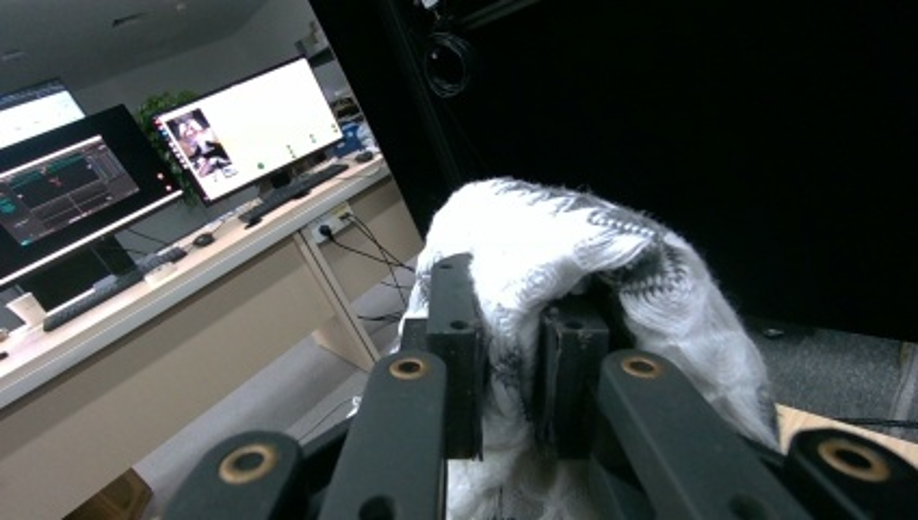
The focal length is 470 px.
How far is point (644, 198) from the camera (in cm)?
119.1
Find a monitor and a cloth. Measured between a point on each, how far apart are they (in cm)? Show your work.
Monitor: pixel (254, 126), depth ≈ 178.9 cm
Cloth: pixel (538, 254), depth ≈ 8.4 cm
Offset in the image plane ≈ 94.5 cm
Depth offset = 178.9 − 8.4 = 170.5 cm
Distance = √(offset in the image plane² + depth offset²) = √(94.5² + 170.5²) = 194.9 cm
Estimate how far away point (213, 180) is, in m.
1.760
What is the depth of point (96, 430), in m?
1.311
